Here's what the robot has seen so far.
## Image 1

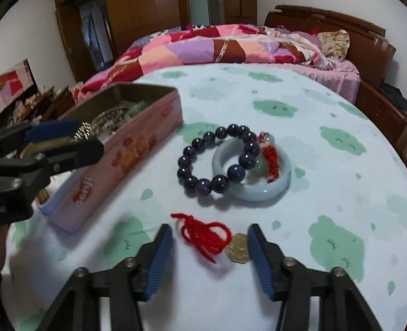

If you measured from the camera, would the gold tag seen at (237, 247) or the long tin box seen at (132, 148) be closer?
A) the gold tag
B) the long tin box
A
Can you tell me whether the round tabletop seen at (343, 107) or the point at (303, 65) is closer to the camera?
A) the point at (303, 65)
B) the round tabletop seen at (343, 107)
B
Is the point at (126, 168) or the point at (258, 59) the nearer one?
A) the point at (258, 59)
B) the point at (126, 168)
B
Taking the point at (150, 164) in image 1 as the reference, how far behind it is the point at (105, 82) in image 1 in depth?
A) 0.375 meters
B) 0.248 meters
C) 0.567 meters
C
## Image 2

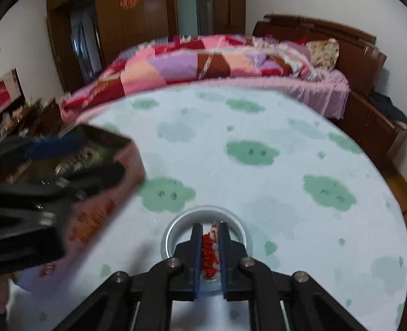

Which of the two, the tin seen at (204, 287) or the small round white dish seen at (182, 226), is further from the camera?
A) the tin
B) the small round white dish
B
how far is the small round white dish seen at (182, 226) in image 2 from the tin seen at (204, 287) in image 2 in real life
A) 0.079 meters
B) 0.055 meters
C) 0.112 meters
B
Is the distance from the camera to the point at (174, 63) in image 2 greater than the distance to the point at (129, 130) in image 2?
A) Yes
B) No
A
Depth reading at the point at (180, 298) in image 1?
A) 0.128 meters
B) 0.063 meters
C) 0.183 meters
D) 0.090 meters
D
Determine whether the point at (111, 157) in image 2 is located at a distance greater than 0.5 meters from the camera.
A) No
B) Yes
A
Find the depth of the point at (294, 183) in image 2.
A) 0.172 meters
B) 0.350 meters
A
